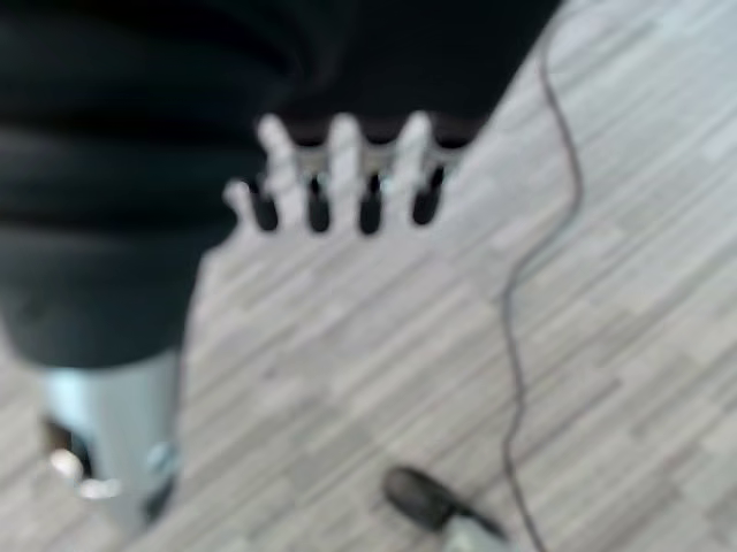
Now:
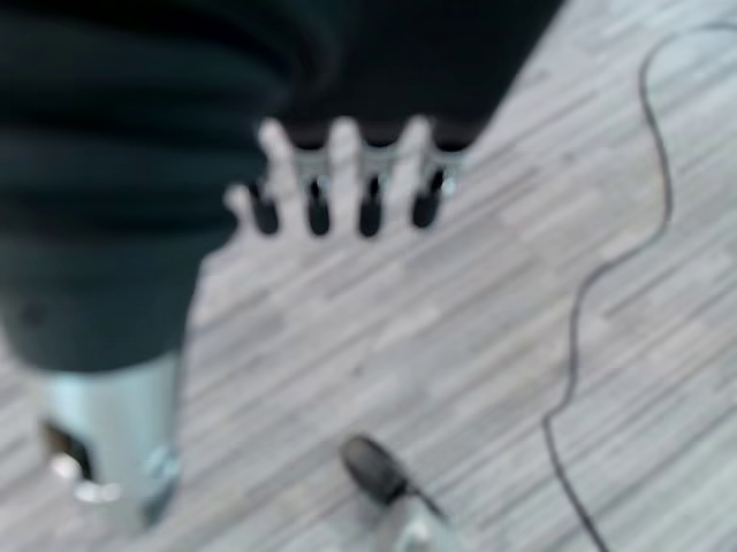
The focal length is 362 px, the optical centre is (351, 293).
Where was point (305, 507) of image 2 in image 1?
[213, 513]
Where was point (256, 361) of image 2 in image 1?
hidden
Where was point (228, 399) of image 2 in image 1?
hidden
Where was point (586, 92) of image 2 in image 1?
hidden
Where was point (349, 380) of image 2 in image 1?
[255, 389]
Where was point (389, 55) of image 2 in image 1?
on the gripper
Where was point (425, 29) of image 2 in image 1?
on the gripper
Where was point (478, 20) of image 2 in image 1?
on the gripper
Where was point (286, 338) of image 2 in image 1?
[199, 354]
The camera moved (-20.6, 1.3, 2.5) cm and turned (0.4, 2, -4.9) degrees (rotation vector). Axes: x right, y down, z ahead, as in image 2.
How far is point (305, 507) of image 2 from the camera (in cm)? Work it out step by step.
In image 1: (213, 513)
Lens distortion: small
Without the rotation = (213, 513) rotated by (-0.4, -2, 4.9) degrees = (179, 506)
Parallax in x = 179 - 305 = -126 px
Pixels from centre = 179 - 351 = -172 px
Depth = (focal length · move right - pixels from centre · move ahead) / parallax = (362 · (-20.6) - (-172) · 2.5) / (-126) = (-7457.2 - (-430)) / (-126) = -7027.2 / (-126) = 55.8 cm
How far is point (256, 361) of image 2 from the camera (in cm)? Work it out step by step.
In image 1: hidden, so can't triangulate
Depth by eye ≈ 65.5 cm
